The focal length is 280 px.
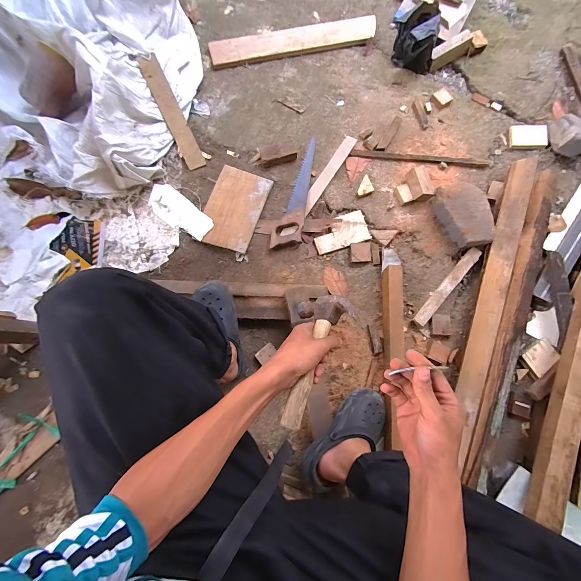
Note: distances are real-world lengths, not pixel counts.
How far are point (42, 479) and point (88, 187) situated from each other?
79.6cm

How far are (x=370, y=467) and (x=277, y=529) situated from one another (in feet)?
0.89

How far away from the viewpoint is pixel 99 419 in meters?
0.32

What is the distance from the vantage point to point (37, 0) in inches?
34.89

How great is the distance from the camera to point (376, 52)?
1.05 m

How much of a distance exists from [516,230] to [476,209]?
0.485ft

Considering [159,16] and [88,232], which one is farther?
[159,16]

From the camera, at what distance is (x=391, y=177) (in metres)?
0.94

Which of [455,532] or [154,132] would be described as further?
[154,132]

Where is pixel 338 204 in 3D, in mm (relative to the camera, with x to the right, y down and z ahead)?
(155, -279, 909)

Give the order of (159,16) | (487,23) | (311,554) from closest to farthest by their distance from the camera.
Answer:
1. (311,554)
2. (159,16)
3. (487,23)

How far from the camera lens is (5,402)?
2.512 ft

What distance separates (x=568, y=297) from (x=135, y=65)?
4.977 feet

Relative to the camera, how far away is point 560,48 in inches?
41.82

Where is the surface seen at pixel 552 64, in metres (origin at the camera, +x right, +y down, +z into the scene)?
(0.972, -0.837, 1.042)

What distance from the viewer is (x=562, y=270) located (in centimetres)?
80.1

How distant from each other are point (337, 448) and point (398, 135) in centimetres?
97.9

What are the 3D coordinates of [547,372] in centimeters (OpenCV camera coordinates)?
(70.7, 22.6, 77.3)

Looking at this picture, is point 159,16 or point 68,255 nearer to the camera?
point 68,255

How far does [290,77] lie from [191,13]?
479 mm

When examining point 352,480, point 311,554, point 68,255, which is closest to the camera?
point 311,554

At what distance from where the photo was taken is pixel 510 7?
1.11 m

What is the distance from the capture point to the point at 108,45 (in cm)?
94.8
